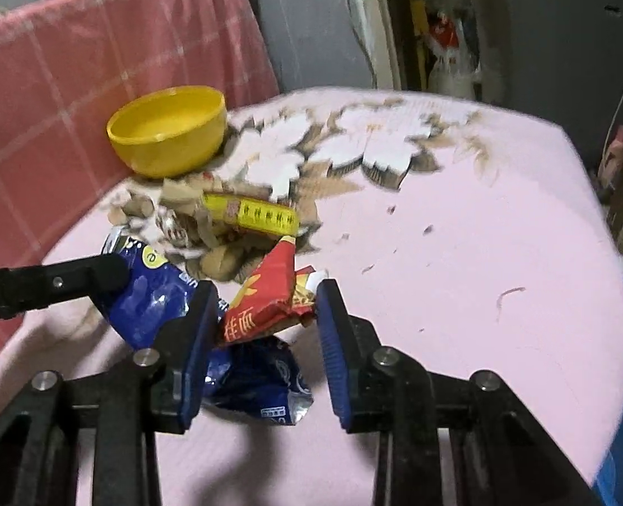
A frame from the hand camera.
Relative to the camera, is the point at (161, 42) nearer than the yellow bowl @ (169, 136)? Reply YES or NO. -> NO
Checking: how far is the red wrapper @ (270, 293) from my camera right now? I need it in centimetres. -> 11.6 centimetres
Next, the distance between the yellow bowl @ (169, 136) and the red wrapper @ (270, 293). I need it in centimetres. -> 24.0 centimetres
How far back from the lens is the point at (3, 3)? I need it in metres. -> 0.393 metres
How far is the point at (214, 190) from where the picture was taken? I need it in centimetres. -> 18.5 centimetres
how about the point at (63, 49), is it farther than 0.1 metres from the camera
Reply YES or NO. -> YES
